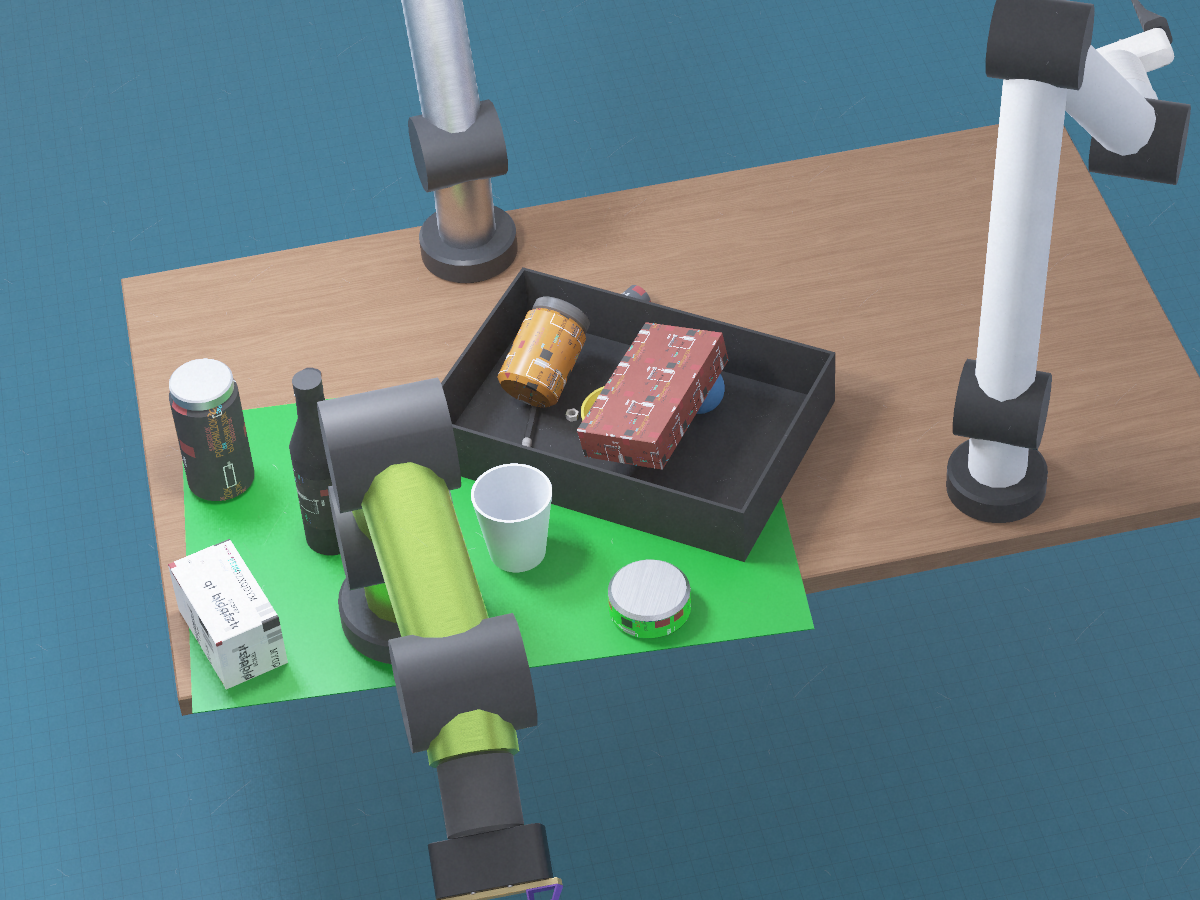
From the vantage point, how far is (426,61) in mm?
3059

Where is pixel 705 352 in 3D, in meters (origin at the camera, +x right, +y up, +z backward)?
(0.114, 0.105, -2.960)

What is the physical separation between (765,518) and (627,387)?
20.5cm

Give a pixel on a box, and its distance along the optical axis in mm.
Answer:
(653,395), 2925 mm

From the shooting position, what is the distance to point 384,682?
279.0cm

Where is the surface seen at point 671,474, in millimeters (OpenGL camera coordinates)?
(77, -27, -2972)

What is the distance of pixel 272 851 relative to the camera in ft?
11.268

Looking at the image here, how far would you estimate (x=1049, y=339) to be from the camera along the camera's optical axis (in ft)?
10.164

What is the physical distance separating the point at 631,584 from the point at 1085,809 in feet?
2.900

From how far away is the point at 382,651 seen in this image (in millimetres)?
2790

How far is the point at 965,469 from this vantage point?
291.3 cm

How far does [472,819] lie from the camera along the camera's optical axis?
2.436m

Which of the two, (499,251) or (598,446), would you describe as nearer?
(598,446)

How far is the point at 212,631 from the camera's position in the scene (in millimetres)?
2753

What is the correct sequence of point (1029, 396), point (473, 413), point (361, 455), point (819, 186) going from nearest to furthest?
point (361, 455)
point (1029, 396)
point (473, 413)
point (819, 186)

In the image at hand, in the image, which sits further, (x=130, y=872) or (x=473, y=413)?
(x=130, y=872)

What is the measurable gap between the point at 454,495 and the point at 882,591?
0.908 metres

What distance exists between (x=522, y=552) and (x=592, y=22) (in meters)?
1.941
